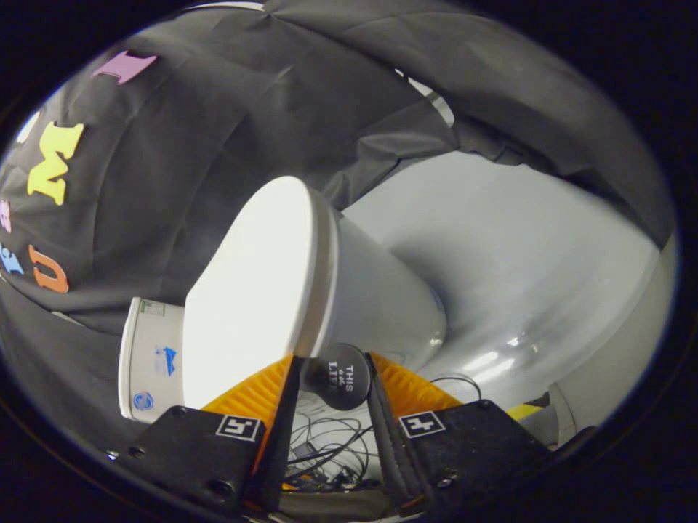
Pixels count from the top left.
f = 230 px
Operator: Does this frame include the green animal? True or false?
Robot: false
Operator: So how much further back is the spot at (211, 203) than the tank seen at (149, 359), then?
Robot: about 474 millimeters
